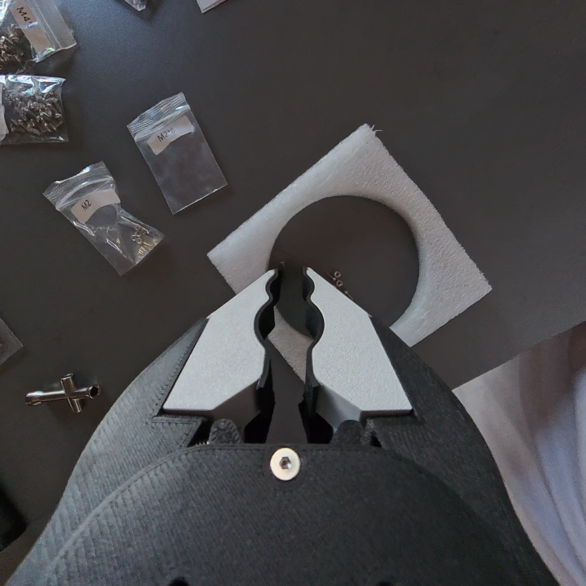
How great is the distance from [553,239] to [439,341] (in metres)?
0.087

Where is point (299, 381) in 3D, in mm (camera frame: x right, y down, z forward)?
(4, 58, 161)

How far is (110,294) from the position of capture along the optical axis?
0.543 feet

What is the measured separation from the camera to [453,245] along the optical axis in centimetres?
14.4

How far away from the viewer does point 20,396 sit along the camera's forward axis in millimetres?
175

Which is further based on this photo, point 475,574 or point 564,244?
point 564,244

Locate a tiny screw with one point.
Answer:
(338, 283)

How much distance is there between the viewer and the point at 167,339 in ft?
0.542

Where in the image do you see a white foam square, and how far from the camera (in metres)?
(444, 253), 0.145 metres

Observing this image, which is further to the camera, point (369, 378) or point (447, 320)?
point (447, 320)

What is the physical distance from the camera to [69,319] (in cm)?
16.9

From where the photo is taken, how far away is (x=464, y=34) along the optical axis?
0.140 meters

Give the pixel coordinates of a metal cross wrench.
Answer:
(68, 393)

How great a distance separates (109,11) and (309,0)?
0.405 ft

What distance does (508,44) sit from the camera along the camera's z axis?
0.454 feet

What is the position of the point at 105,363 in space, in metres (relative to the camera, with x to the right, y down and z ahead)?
(-0.129, 0.049, 0.169)

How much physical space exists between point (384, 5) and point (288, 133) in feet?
0.289

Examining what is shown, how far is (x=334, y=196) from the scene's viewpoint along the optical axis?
15.0cm

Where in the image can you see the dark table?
(349,79)

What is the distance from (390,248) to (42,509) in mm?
307

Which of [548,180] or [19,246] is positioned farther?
[19,246]
